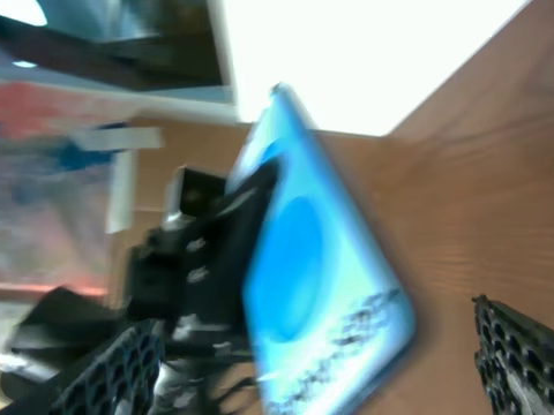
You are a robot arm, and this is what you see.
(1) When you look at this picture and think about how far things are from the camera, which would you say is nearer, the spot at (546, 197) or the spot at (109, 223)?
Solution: the spot at (546, 197)
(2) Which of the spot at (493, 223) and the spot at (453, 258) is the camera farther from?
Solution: the spot at (453, 258)
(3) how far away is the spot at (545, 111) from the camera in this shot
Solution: about 14.2 inches
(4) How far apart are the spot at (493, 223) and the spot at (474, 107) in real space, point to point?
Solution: about 6.6 inches
